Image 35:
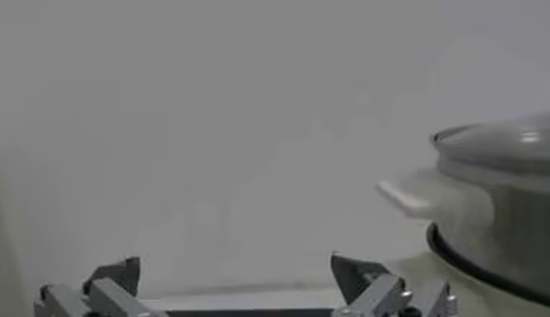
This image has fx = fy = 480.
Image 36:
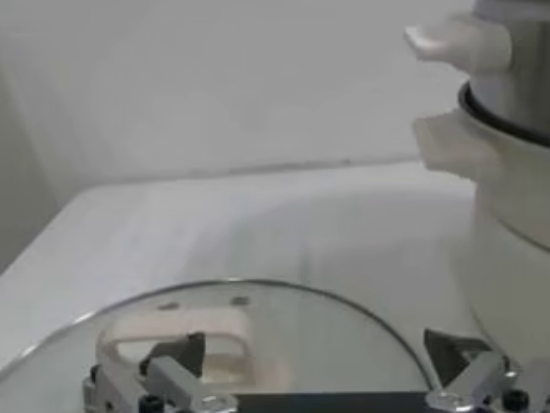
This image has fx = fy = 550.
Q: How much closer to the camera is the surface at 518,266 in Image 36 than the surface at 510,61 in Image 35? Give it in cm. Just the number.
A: 35.0
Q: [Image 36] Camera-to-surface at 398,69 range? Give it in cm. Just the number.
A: 63.5
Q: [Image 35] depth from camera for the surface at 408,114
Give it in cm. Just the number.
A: 64.8
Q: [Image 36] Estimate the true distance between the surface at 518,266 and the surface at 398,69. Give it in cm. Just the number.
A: 38.6
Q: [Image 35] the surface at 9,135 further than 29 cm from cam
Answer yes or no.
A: Yes
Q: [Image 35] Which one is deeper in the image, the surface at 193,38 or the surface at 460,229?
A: surface at 193,38
